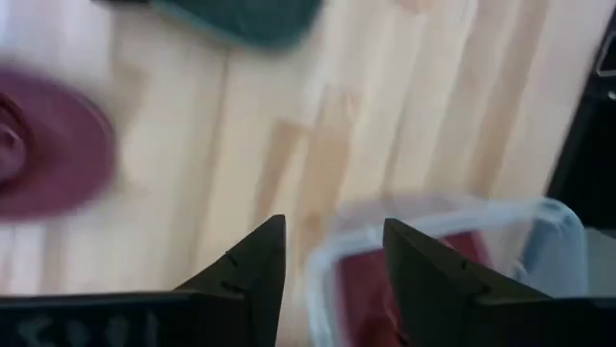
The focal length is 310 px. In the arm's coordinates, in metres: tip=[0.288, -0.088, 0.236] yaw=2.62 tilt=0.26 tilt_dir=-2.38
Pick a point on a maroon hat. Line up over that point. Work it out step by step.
Maroon hat: pixel (56, 133)
Spot straight below the gripper: (304, 173)
Error right in the image: about -0.256 m
Error up in the image: about 0.044 m
Image right, in the arm's axes = (cos(yaw), sin(yaw)) = (cos(2.62), sin(2.62)) = (-0.867, 0.498)
Image up, in the arm's axes = (-sin(yaw), cos(yaw)) = (-0.498, -0.867)
Move = error right * image right + error up * image up = -0.256 * (-0.867, 0.498) + 0.044 * (-0.498, -0.867) = (0.200, -0.166) m
Target = tip + move = (0.288, -0.088) + (0.200, -0.166) = (0.488, -0.254) m
Distance to move = sqrt(0.200^2 + (-0.166)^2) = 0.260 m
Lined up before the move (within 0.02 m)? 0.260 >= 0.02, so no
